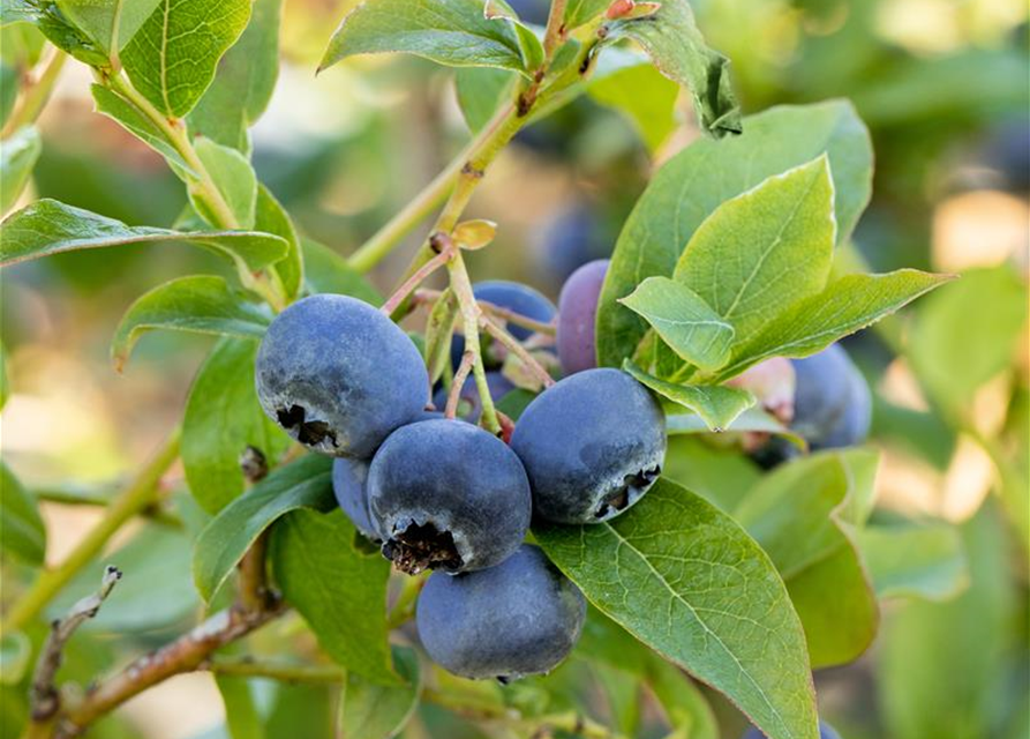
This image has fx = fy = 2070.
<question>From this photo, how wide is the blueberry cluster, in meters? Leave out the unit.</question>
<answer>0.036</answer>
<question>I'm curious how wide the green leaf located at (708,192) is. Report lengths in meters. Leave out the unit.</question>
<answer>0.030</answer>
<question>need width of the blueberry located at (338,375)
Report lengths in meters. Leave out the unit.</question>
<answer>0.015</answer>
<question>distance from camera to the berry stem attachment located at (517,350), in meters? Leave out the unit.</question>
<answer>0.189</answer>
